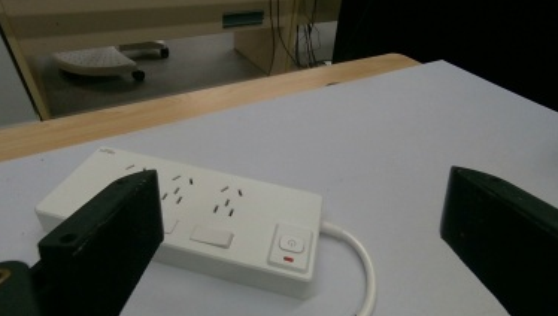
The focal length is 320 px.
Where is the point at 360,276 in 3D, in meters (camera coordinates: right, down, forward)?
(0.063, 0.092, 0.251)

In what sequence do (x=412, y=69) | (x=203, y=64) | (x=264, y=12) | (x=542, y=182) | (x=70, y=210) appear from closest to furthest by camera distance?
1. (x=70, y=210)
2. (x=542, y=182)
3. (x=412, y=69)
4. (x=264, y=12)
5. (x=203, y=64)

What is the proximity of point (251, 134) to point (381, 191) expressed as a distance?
0.158 metres

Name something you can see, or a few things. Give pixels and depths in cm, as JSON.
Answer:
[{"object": "power strip", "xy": [197, 215], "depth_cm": 24.8}]

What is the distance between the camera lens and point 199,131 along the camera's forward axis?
376 millimetres

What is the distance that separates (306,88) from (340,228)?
1.047 feet

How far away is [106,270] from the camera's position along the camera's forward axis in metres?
0.068

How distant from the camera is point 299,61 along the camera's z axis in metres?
1.873

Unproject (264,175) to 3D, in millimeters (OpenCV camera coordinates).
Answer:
(-15, 18, 330)

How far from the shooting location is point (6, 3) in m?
1.034

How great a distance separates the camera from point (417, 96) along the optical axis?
1.699ft

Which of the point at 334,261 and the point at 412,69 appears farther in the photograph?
the point at 412,69

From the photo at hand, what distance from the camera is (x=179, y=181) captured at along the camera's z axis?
27.4 centimetres

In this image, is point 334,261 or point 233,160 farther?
point 233,160

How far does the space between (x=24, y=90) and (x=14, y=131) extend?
1.054 meters

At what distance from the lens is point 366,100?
0.486 metres

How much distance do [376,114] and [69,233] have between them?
1.440ft

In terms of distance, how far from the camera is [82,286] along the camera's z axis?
0.060m
